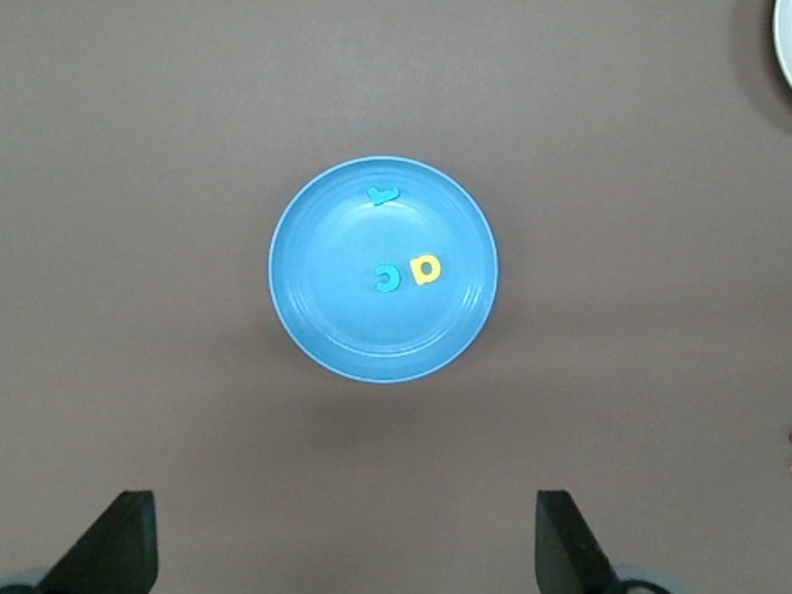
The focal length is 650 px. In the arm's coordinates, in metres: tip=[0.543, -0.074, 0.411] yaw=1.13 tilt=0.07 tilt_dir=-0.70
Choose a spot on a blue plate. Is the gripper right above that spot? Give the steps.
Blue plate: pixel (381, 253)
Going straight down, the gripper lands at: (386, 257)
Error right in the image ≈ -0.004 m
Error up in the image ≈ 0.005 m
Image right, in the arm's axes = (cos(yaw), sin(yaw)) = (cos(1.13), sin(1.13)) = (0.427, 0.904)
Image up, in the arm's axes = (-sin(yaw), cos(yaw)) = (-0.904, 0.427)
Move = error right × image right + error up × image up = -0.004 × (0.427, 0.904) + 0.005 × (-0.904, 0.427) = (-0.006, -0.001) m
Target = tip + move = (0.543, -0.074) + (-0.006, -0.001) = (0.537, -0.075) m
Distance to move = √((-0.006)² + (-0.001)²) = 0.006 m
Lined up (within 0.02 m)? 0.006 < 0.02, so yes
